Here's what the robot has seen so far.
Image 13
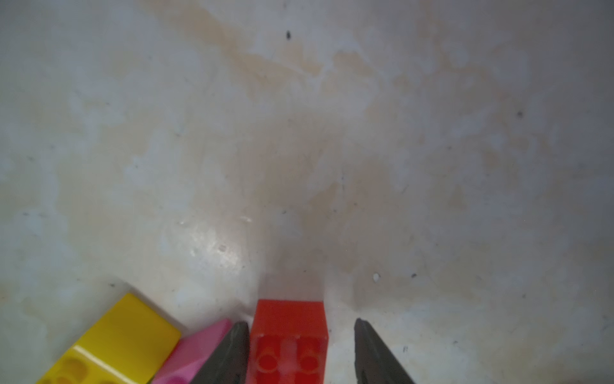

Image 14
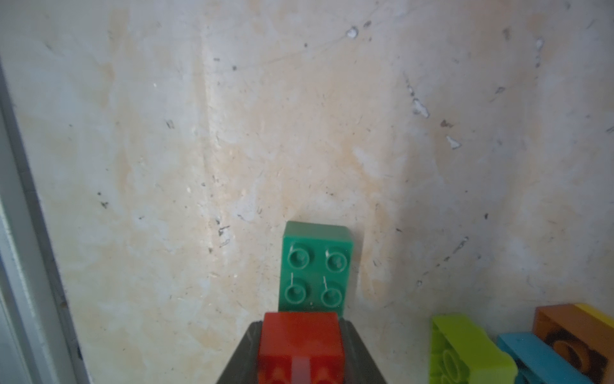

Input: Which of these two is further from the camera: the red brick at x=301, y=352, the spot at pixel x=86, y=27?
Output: the spot at pixel x=86, y=27
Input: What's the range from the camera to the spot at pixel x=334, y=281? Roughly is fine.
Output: 10 cm
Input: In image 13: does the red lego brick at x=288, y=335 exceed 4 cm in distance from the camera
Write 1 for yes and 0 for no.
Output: 1
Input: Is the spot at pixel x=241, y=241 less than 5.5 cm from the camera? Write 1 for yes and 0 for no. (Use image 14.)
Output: 0
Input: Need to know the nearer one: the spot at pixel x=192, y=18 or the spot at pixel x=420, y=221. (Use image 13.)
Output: the spot at pixel x=192, y=18
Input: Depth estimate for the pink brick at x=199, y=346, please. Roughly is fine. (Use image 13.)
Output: 9 cm
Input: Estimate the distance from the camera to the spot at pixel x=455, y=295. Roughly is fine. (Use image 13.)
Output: 10 cm
